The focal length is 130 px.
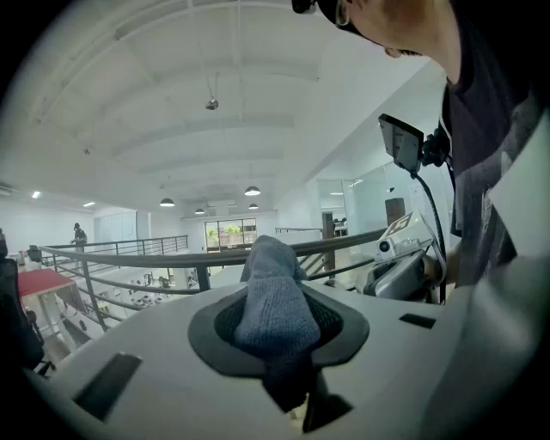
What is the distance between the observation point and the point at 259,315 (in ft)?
0.207

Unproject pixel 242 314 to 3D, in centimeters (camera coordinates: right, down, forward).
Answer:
(-2.2, 6.2, 7.2)

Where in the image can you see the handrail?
[155, 257]

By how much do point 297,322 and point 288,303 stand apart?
0.012 m

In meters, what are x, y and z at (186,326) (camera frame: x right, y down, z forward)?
(-0.050, 0.061, 0.051)

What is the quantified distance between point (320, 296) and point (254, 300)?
0.043 m

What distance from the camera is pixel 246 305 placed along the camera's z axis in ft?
0.241

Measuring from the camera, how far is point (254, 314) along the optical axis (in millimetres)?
65

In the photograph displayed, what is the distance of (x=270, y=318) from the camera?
6.1cm

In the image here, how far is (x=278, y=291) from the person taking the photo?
75mm

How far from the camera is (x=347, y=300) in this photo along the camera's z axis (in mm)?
69

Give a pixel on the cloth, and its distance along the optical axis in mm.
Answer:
(275, 302), 69 mm

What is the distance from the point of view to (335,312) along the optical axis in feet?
0.190

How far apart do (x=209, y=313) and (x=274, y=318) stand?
0.118 ft

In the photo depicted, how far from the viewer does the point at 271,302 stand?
2.69 inches
